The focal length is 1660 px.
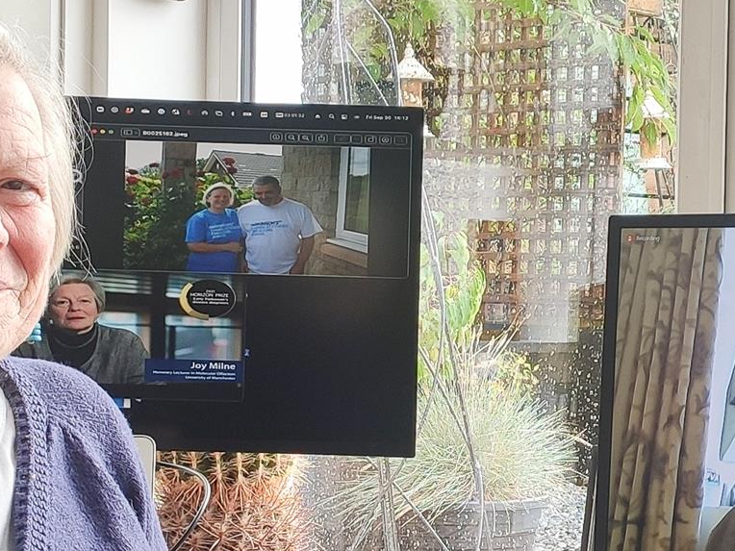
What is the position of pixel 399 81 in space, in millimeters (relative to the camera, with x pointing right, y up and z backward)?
(45, 275, -2356)

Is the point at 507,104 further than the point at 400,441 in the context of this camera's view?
Yes

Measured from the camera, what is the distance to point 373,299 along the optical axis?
1880 mm

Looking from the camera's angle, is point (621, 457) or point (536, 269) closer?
point (621, 457)

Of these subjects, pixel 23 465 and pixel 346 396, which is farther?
pixel 346 396

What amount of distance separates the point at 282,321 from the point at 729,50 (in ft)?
2.02

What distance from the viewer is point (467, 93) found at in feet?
7.44

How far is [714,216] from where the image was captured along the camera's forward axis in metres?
1.52

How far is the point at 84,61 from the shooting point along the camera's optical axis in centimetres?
255

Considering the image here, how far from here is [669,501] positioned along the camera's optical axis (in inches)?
59.7

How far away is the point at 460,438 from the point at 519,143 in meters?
0.40

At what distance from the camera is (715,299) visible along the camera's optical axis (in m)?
1.52

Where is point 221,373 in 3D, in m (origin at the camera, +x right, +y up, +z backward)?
(-0.17, -0.11, -1.88)

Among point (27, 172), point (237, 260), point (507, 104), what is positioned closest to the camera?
point (27, 172)

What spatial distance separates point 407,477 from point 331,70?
24.2 inches

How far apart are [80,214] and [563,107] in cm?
66

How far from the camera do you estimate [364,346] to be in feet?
6.17

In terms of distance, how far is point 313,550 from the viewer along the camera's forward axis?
7.77ft

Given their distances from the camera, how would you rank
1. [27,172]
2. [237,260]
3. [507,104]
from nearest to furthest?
[27,172] < [237,260] < [507,104]

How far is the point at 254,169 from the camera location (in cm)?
188

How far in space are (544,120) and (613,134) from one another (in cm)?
11

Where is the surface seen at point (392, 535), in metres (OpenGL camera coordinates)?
(0.03, -0.36, -2.30)

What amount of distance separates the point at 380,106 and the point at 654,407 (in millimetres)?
555
